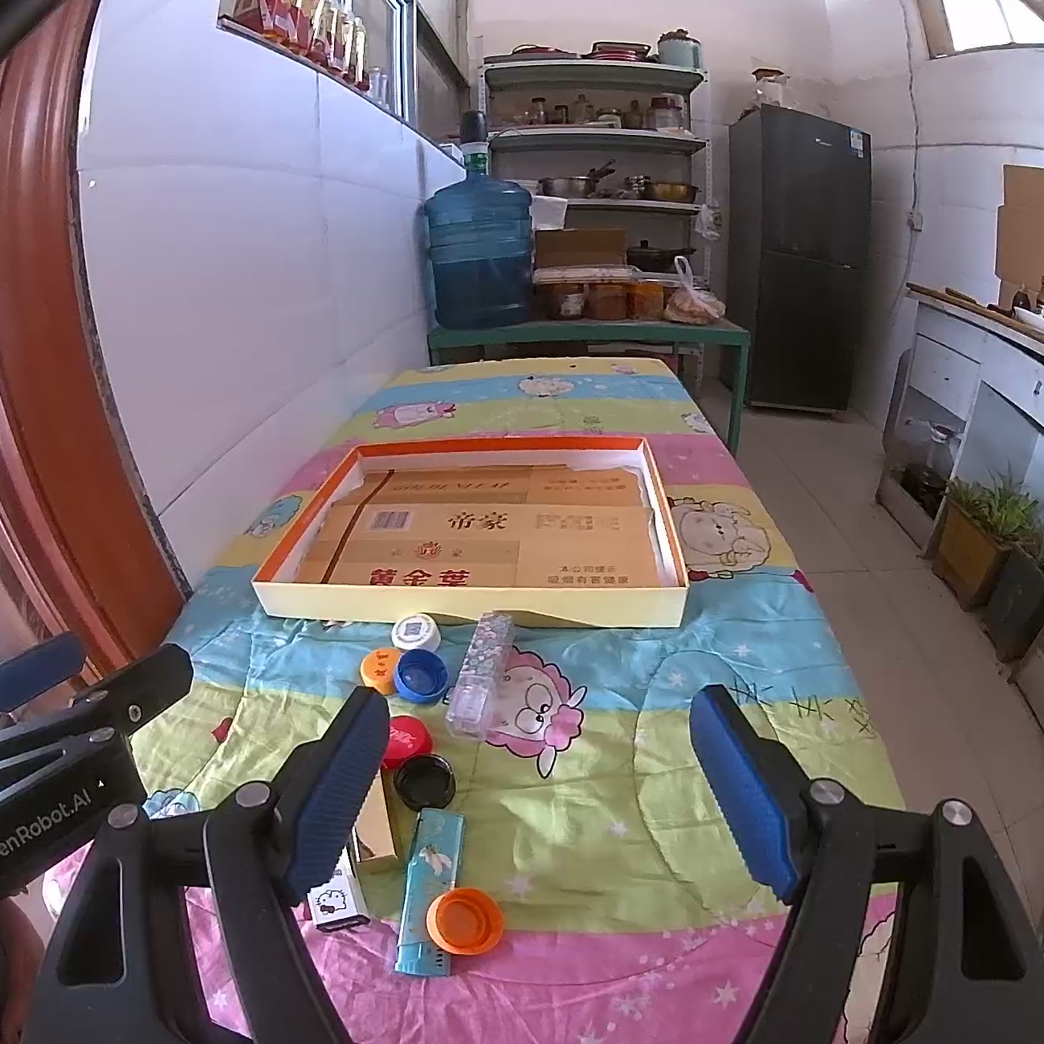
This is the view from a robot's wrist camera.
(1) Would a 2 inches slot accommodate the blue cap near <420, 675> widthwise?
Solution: Yep
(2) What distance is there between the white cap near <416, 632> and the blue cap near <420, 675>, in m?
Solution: Approx. 0.035 meters
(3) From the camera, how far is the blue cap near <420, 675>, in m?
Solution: Approx. 0.272 meters
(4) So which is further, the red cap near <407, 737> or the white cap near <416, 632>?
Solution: The white cap
